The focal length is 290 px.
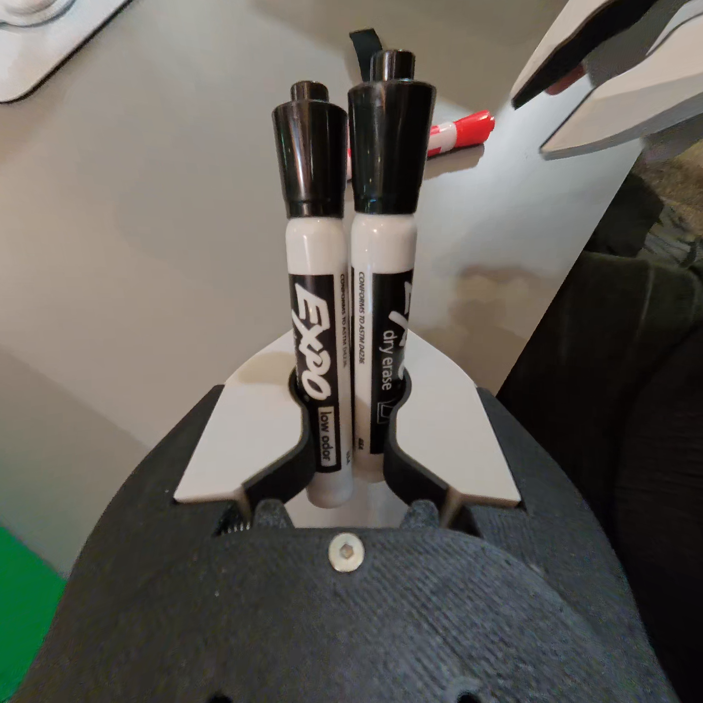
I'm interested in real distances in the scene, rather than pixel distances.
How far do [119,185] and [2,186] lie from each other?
10.6cm

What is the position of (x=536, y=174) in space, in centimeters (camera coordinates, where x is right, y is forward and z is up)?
(13.0, 20.7, 12.5)

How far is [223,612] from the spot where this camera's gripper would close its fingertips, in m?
0.113

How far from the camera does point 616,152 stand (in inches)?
8.10

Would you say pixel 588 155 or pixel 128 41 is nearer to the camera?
pixel 588 155

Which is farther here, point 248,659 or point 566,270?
point 566,270

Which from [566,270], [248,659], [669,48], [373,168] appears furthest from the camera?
[566,270]

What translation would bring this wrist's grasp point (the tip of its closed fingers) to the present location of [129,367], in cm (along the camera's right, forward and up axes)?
(-14.8, 5.4, -1.9)

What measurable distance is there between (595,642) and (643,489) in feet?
0.649

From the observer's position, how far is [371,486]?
0.554ft

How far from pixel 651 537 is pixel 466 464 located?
0.188 metres

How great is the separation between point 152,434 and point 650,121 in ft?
0.916

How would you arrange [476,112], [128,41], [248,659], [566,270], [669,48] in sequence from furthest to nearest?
[128,41], [476,112], [566,270], [669,48], [248,659]

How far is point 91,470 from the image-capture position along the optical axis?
18.4 centimetres

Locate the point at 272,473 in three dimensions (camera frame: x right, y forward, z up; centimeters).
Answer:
(-1.8, 6.7, -2.8)

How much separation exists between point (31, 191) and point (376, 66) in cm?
33.0

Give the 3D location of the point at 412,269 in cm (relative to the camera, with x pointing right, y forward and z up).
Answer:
(1.6, 7.8, 2.2)

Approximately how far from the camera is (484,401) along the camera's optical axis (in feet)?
0.284

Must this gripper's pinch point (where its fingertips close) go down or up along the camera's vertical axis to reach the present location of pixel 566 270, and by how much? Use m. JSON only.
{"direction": "up", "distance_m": 0.043}

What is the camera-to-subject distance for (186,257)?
21.5 centimetres

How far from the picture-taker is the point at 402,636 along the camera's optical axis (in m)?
0.041

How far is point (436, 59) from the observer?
0.238 meters

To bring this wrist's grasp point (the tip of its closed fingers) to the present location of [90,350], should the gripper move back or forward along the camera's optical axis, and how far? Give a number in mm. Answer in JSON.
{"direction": "forward", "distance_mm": 59}

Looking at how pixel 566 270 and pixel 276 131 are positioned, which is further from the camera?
pixel 566 270

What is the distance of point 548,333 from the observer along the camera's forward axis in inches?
9.81

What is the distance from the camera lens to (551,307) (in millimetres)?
259

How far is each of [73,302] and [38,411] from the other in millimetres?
78
